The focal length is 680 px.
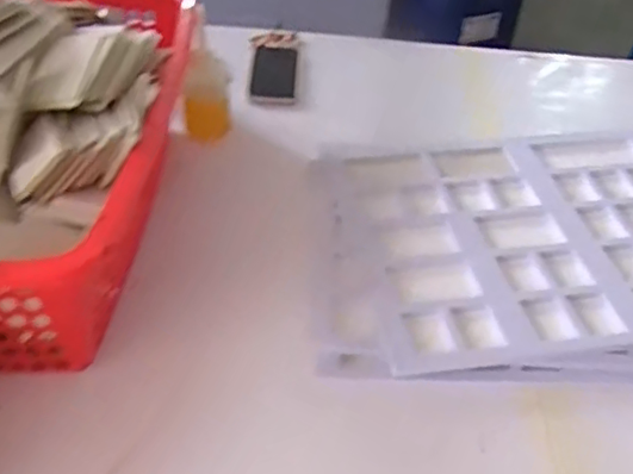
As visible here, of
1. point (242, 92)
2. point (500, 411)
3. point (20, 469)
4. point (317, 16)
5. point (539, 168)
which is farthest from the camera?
point (317, 16)

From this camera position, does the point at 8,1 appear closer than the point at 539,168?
Yes

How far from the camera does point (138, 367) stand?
0.63m

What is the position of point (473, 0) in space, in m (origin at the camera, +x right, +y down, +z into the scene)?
(0.504, -0.759, 2.210)

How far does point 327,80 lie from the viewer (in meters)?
1.03

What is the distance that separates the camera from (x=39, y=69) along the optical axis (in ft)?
2.04

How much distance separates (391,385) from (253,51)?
0.65 metres

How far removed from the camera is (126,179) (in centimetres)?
56.7

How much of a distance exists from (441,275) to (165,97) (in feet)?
1.12

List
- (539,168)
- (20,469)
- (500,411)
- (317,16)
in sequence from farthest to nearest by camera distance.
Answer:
(317,16) → (539,168) → (500,411) → (20,469)

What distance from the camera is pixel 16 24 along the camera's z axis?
2.063 ft

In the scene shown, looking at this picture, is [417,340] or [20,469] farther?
[417,340]

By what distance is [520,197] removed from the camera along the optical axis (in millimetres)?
815

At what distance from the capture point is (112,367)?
0.63m

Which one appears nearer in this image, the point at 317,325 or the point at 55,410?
the point at 55,410

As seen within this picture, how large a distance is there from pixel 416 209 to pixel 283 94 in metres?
0.33

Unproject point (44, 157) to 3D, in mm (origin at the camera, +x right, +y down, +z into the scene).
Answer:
(-228, -67, 565)

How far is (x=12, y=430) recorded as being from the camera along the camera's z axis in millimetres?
575

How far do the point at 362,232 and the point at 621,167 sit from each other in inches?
13.96

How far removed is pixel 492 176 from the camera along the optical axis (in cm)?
84.4

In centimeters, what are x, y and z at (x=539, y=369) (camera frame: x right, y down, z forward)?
(20.7, 12.4, 64.4)

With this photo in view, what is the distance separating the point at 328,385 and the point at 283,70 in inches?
22.96

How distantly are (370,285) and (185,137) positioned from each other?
347 millimetres
